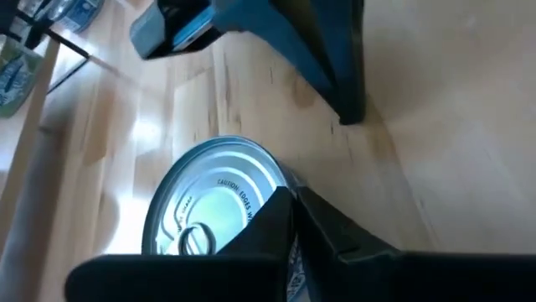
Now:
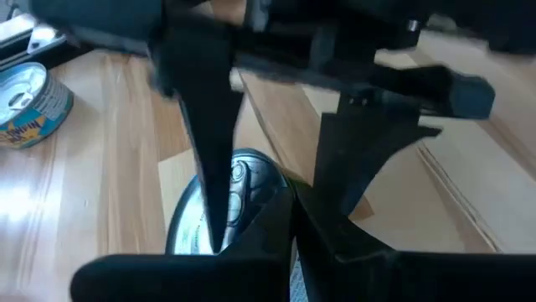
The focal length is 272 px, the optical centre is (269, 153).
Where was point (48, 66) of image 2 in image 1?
out of view
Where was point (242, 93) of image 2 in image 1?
moved
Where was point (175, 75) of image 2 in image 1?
moved
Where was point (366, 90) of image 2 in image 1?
out of view
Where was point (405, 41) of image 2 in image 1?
moved
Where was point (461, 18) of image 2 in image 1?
moved
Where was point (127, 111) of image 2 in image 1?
out of view
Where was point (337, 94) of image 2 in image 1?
out of view
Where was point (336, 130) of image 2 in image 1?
moved
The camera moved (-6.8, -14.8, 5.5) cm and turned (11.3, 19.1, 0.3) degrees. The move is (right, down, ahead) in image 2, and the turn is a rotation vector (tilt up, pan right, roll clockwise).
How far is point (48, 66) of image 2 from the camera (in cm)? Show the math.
Match in image 1: out of view, so can't triangulate
Depth: about 32.2 cm
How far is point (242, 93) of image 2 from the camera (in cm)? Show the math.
Match in image 1: it moved, so can't triangulate
Depth: about 9.3 cm
